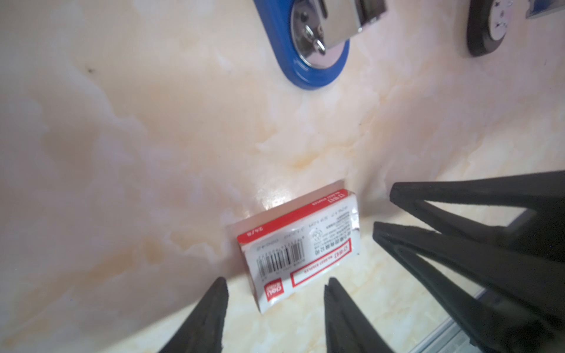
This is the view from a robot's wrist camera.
How far should the end effector advance along its axis to be level with the white-and-red cardboard box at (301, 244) (centimeters)?

Something like 1.7 centimetres.

From the tips of the fingers, how far forward along the approach axis is the blue stapler (centimeters)?

Close to 3.5 centimetres.

lateral delta fingertips to the blue stapler
Report lengths in centimeters.

About 1.6 centimetres right, I think.

Check whether the end effector's approach axis comes within 3 centimetres of the white-and-red cardboard box. Write 1 for yes and 0 for no.

1

Relative to the claw's center line in the wrist camera, how far up or down is the blue stapler (centimeters)?

Roughly 10.2 centimetres up.

